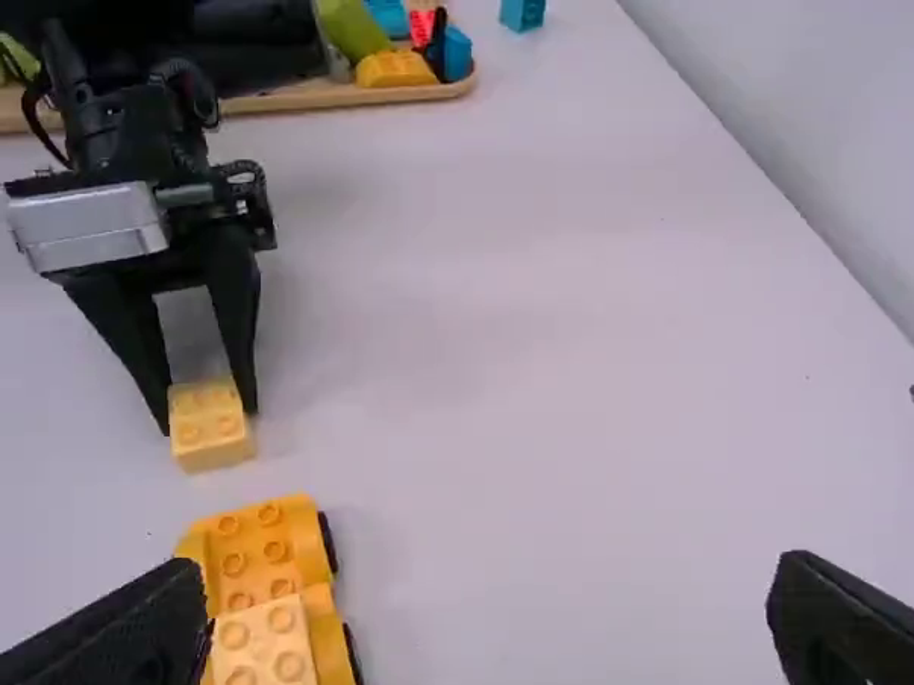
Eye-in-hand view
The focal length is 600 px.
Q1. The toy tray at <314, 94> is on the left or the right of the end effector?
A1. Left.

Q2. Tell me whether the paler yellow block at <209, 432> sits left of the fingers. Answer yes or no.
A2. Yes.

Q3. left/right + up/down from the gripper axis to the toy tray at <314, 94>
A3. Left: 0.130 meters, then up: 0.066 meters.

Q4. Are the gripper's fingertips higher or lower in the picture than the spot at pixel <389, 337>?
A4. Lower.

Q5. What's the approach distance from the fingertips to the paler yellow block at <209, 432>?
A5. Roughly 0.159 meters.

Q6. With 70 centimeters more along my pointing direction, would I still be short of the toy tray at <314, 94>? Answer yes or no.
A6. No.

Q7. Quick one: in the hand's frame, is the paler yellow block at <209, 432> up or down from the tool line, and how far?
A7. Down: 0.070 meters.

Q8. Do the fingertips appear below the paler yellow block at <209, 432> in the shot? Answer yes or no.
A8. Yes.

